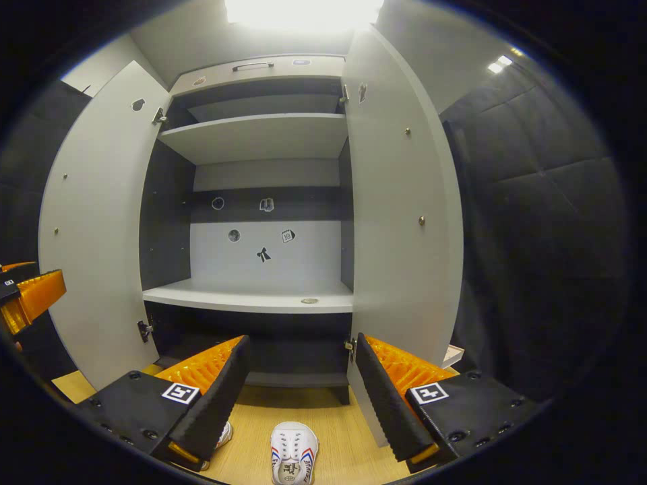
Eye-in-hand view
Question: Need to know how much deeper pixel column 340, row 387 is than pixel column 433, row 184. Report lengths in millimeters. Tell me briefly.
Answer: 231 mm behind.

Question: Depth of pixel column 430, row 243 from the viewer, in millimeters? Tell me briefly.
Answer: Estimated at 164 mm.

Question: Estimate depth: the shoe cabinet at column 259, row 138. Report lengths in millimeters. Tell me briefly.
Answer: 496 mm or so.

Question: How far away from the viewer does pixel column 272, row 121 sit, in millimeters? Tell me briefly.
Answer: Its depth is about 419 mm.

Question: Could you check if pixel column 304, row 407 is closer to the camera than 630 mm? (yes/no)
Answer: yes

